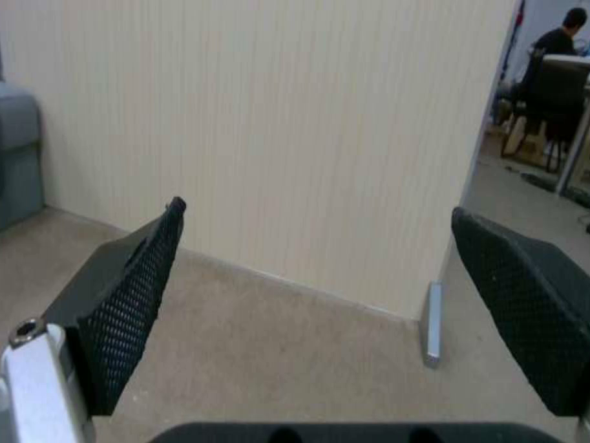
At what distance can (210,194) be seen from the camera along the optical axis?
3.052ft

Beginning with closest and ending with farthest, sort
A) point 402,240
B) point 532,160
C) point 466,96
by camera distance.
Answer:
point 466,96 < point 402,240 < point 532,160

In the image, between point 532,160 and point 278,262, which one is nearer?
point 278,262

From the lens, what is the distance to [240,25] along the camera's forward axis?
793 mm

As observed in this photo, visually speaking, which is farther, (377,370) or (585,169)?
(585,169)

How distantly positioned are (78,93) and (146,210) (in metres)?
0.312

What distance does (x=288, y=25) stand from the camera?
0.774 m

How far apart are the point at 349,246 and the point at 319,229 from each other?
0.299 ft

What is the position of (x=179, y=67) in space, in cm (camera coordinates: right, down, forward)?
(-30.7, -30.8, 84.7)

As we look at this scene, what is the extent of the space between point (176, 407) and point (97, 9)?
0.792 m

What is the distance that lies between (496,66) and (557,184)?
2406mm

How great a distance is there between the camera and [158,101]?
882mm

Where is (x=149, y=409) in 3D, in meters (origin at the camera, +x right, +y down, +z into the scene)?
(-0.269, 0.261, 0.584)

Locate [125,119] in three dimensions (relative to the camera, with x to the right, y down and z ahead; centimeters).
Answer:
(-48.9, -21.9, 91.4)

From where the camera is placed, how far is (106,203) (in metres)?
1.001

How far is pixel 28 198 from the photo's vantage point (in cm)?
97.1

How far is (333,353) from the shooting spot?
771 millimetres

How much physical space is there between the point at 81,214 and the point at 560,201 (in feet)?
9.740

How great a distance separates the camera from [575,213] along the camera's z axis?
7.037 feet

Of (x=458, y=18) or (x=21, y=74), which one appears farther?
(x=21, y=74)

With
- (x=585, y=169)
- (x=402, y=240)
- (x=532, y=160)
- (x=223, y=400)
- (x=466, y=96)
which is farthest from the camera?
(x=532, y=160)

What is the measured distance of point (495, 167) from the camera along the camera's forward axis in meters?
2.860

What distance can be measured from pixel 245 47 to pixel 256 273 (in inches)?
18.82
